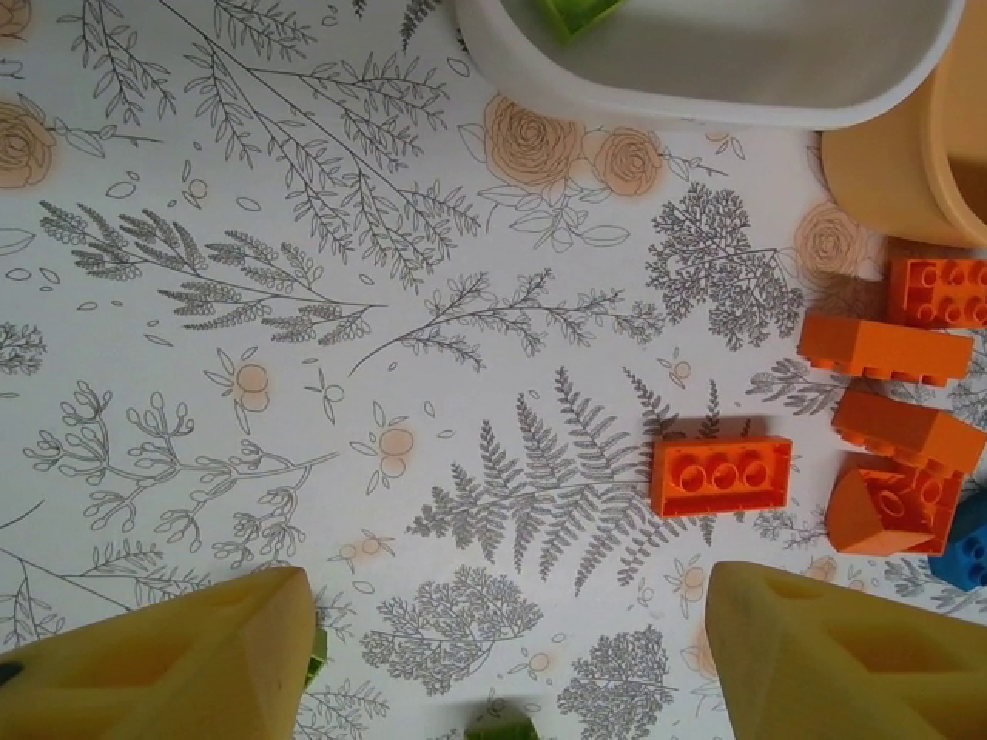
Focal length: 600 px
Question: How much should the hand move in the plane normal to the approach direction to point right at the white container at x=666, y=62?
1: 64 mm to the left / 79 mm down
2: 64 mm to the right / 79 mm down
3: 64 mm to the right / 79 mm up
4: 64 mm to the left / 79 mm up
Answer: 3

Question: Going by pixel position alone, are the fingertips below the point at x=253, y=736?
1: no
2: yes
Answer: 1

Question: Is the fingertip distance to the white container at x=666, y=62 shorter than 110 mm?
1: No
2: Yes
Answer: 1

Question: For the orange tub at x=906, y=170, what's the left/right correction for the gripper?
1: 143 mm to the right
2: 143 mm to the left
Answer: 1

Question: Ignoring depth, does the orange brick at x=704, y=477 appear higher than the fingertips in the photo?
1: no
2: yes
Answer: 2

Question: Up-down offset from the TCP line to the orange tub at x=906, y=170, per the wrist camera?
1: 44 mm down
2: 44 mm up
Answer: 2

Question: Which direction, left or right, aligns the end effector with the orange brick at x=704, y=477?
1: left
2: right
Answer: 2

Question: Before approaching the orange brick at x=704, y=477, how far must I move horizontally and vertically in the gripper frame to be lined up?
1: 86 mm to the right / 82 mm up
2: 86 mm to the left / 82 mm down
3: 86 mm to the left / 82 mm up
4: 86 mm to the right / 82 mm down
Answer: 4

